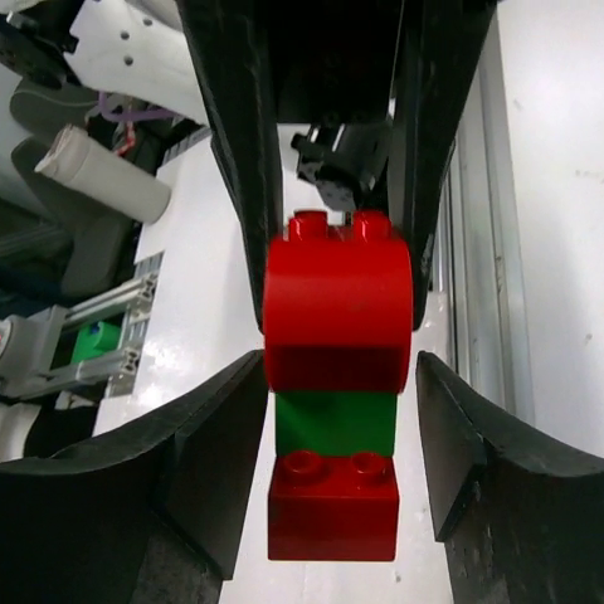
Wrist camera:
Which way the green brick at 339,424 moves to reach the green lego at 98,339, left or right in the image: left.
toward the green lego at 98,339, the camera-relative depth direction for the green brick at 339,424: farther
